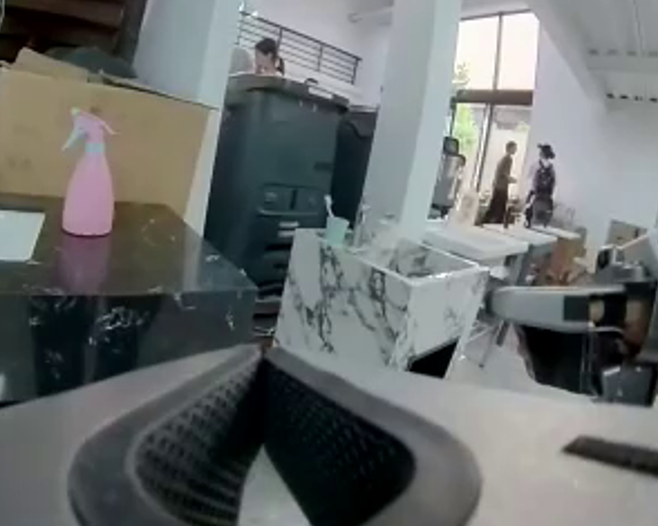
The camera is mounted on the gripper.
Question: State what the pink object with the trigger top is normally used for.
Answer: Spraying liquid, such as cleaner or water

Question: between the spot at pixel (146, 66) and the spot at pixel (54, 144) which is further from camera
Answer: the spot at pixel (146, 66)

Question: Need depth of the point at (86, 177) from the camera. Give it in centimetres.
Answer: 43.7 cm

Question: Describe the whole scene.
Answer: This is a bright indoor space with white walls, white columns and tall windows, seen past a dark gripper at the bottom of the view. A pink spray bottle stands on a dark, glossy counter to the left, and a white marbled sink or basin unit with a light green cup on it is near the middle. A few people are visible in the background, along with a large dark cabinet-like object and a cardboard box.

Question: At what distance from the camera does the spot at pixel (457, 110) appear (centimetres)?
Answer: 633.9 cm

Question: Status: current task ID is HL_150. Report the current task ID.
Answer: The current task ID is HL_150.

